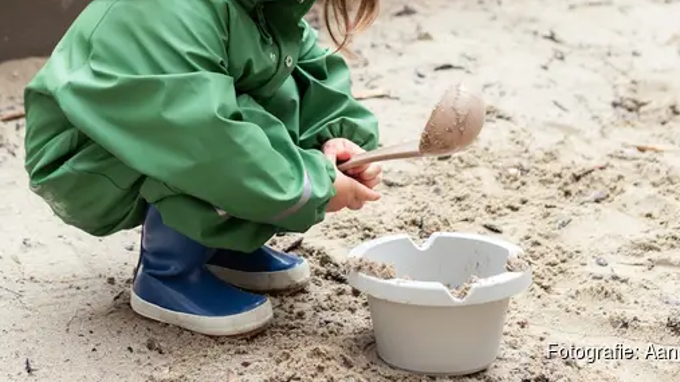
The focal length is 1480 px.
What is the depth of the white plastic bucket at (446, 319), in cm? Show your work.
Edges: (348, 279), (532, 279)
True size ≈ 26.7 cm
Size in pixels = 532 − 348 = 184 px
Depth = focal length × true size / size in pixels = 1480 × 26.7 / 184 = 214.8 cm
